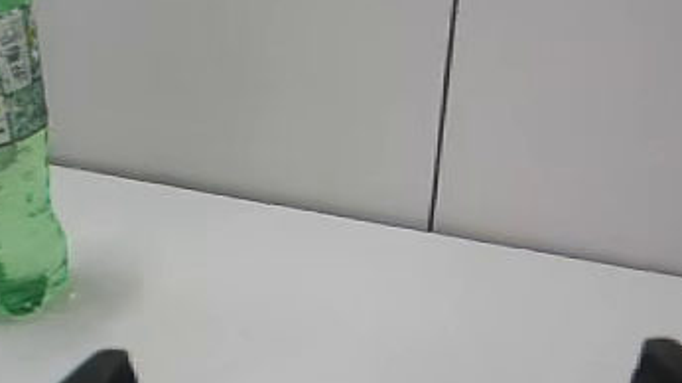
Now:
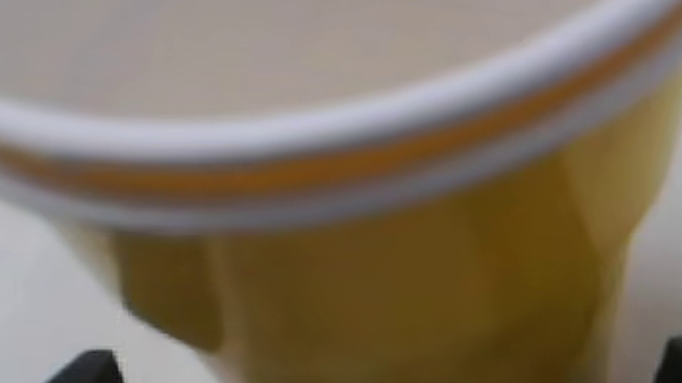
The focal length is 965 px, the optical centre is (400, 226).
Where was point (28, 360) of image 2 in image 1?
out of view
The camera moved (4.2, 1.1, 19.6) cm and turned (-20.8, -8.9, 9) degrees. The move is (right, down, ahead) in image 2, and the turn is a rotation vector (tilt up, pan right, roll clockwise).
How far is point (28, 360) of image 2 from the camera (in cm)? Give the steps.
Same point in image 1: out of view, so can't triangulate
Depth ≈ 14.3 cm
